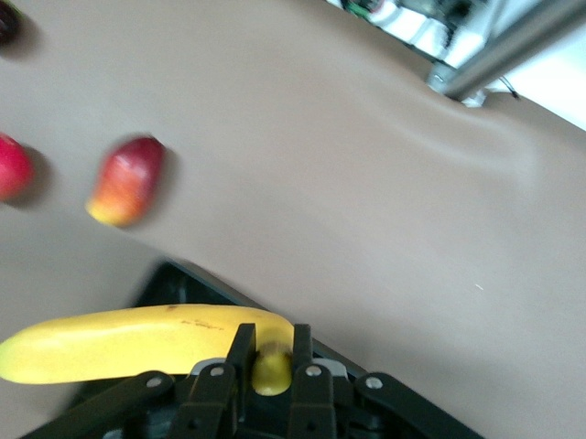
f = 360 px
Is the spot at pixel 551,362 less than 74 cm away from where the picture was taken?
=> yes
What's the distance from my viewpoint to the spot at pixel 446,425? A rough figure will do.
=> The spot at pixel 446,425 sits about 9 cm away.
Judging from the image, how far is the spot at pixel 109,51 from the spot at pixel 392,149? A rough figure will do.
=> roughly 40 cm
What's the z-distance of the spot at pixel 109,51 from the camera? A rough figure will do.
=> Somewhere near 46 cm.
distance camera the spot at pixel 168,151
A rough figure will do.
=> 47 cm from the camera.
